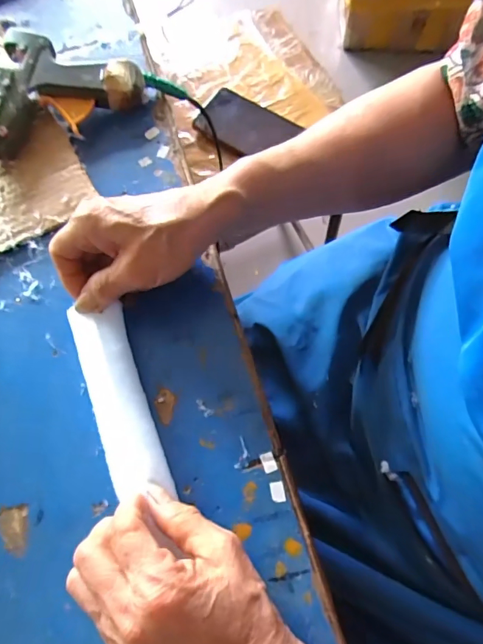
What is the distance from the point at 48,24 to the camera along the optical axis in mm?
414

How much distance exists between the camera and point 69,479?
0.276 metres

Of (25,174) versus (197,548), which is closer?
(197,548)

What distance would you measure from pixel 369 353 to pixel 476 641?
8.61 inches

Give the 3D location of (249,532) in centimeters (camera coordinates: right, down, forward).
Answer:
(0.5, 13.1, 25.8)

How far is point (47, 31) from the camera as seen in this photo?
16.27 inches

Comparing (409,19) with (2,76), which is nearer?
(2,76)

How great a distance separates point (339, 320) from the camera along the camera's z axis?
1.145ft

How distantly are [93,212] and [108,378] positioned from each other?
104 millimetres

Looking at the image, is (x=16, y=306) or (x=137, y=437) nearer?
(x=137, y=437)

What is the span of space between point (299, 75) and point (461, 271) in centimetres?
54.5

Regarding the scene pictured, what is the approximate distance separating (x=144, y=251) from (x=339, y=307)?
171mm

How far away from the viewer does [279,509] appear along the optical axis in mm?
262

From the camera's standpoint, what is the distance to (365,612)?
1.094 ft

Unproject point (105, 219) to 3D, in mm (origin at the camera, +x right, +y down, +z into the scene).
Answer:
(-81, -61, 257)

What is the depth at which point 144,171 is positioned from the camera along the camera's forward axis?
0.352m

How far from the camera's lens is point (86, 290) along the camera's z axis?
11.05 inches

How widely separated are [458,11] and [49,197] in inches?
49.88

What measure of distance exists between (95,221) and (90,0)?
30.5 cm

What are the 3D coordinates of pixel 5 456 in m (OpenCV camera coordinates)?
(-0.158, 0.090, 0.281)

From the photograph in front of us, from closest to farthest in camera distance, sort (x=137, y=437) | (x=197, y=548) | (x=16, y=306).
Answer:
(x=197, y=548)
(x=137, y=437)
(x=16, y=306)

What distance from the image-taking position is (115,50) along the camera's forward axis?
15.86 inches

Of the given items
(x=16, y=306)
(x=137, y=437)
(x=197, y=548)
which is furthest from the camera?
(x=16, y=306)
